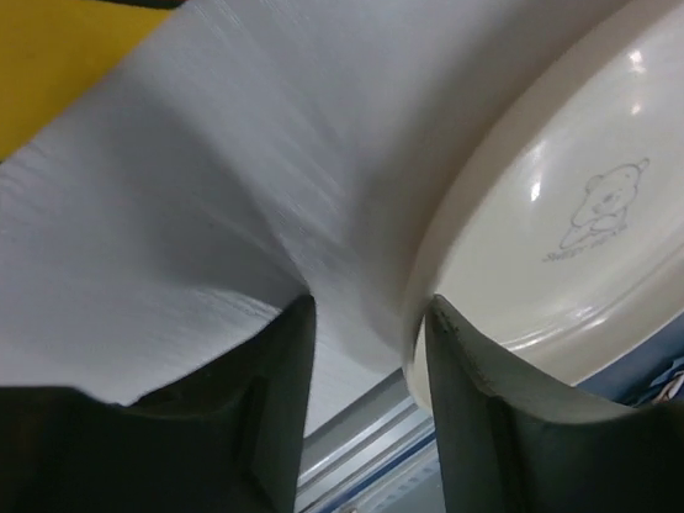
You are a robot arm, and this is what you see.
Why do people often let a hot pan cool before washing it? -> Cold water on a very hot pan can warp it, and a hot pan can burn your hands.
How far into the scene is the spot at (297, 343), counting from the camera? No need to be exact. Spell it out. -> eleven centimetres
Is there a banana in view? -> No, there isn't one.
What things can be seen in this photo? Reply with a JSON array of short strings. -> ["black gripper fingers", "white dish with a cartoon animal drawing", "pale grey surface", "yellow object"]
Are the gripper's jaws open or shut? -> The jaws are open, with a gap between the two fingers.
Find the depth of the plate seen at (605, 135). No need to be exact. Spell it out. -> fifteen centimetres
